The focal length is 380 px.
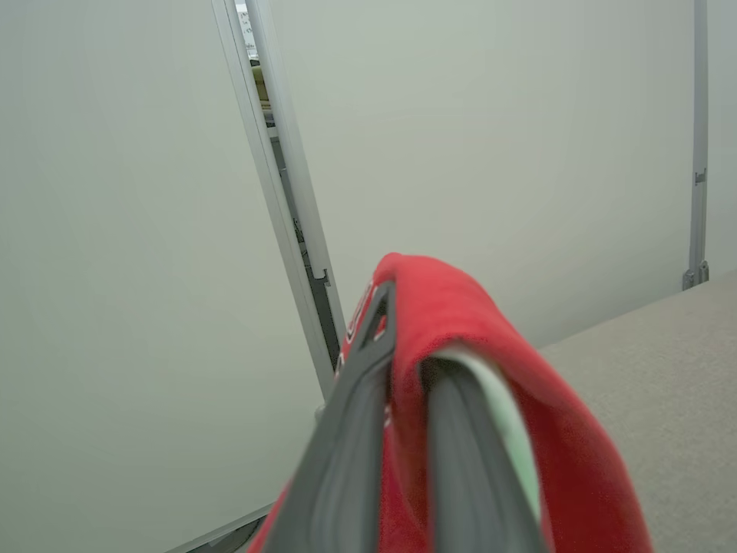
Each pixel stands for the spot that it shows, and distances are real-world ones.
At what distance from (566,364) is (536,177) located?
1.434ft

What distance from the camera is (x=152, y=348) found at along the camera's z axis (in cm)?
62.6

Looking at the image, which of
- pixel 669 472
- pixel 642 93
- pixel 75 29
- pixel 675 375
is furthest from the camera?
pixel 642 93

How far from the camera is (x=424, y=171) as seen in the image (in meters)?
0.688

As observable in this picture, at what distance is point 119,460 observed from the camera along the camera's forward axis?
650mm

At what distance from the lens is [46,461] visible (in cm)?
61.3

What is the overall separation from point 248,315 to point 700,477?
62.8 centimetres

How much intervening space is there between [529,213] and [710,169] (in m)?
0.623

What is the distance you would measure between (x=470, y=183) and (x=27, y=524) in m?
0.957

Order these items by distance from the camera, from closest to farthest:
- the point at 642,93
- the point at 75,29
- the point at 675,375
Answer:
1. the point at 675,375
2. the point at 75,29
3. the point at 642,93

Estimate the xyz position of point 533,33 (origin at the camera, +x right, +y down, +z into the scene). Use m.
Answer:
(0.313, -0.468, 0.674)

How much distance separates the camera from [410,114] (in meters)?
0.652

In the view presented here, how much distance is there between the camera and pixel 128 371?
623 mm

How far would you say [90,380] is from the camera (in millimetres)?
608

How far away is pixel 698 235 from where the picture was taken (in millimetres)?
976

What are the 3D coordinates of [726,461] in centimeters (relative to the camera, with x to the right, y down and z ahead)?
(31.6, 16.5, 28.7)

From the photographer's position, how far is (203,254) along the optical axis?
0.618 metres

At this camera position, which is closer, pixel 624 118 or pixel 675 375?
pixel 675 375

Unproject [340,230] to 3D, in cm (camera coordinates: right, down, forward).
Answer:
(-4.9, -8.2, 67.2)

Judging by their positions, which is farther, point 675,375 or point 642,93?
point 642,93

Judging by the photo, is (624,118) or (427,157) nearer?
(427,157)

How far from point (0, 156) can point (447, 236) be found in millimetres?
677

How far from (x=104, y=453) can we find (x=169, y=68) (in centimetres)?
60.6
